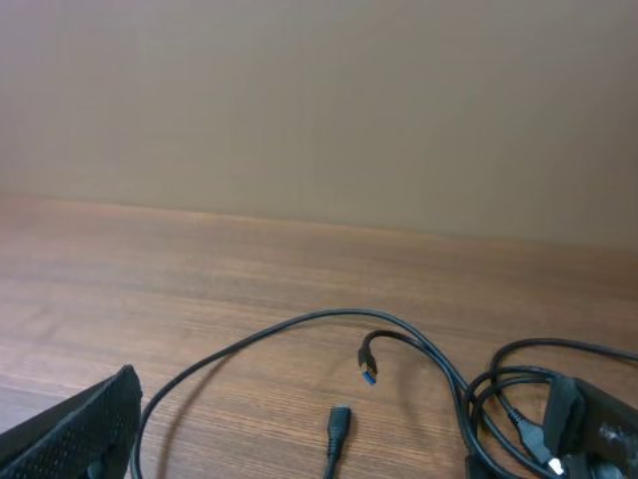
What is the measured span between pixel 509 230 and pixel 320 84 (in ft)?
1.08

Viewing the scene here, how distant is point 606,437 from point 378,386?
0.948ft

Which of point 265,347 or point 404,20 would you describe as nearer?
point 265,347

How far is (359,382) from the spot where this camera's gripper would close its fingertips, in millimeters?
274

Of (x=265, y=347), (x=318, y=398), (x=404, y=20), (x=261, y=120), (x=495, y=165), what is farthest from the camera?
(x=261, y=120)

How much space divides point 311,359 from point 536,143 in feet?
1.30

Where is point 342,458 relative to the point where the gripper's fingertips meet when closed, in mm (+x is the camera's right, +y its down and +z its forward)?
(10, 114, 197)

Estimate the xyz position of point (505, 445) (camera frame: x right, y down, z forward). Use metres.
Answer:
(0.129, 0.142, 0.287)

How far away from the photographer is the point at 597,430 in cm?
7.6

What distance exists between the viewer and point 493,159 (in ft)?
1.83

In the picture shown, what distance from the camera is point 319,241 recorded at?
1.951ft

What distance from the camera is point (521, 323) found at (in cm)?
41.8

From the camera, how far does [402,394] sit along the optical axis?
0.34 metres

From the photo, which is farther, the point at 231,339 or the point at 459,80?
the point at 459,80

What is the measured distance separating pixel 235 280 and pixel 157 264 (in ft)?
0.37

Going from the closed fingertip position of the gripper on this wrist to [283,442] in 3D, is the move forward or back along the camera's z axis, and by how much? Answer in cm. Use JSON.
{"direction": "forward", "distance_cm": 21.1}

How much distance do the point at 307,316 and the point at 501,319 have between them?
0.20 m

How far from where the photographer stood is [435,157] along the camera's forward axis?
1.892 ft

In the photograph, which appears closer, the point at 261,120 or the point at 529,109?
the point at 529,109

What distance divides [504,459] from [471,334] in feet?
0.45

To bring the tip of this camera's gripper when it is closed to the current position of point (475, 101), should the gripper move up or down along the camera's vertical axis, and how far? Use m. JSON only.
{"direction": "up", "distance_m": 0.210}

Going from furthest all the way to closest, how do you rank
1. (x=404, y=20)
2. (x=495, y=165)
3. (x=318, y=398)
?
1. (x=495, y=165)
2. (x=404, y=20)
3. (x=318, y=398)

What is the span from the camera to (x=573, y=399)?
0.08 meters

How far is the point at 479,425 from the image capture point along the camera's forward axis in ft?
1.02

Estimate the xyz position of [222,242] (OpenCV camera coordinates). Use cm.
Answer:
(-13.0, 0.5, 60.1)

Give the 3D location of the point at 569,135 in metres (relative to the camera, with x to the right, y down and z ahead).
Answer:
(0.316, -0.132, 0.519)

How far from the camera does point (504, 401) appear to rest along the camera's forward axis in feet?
1.05
